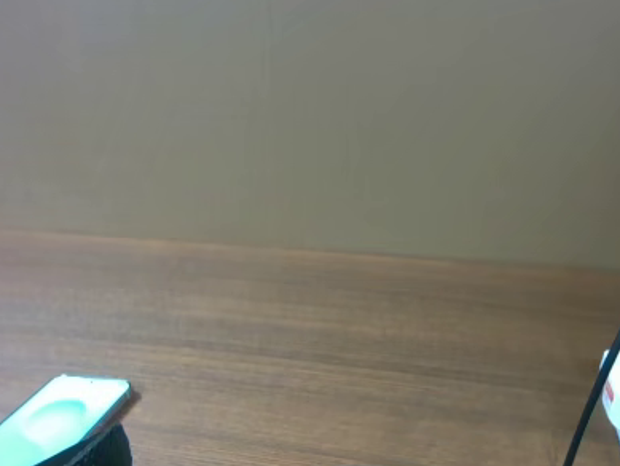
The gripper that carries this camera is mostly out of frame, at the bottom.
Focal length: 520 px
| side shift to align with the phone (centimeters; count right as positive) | -22.6 |
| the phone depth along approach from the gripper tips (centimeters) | 22.9 |
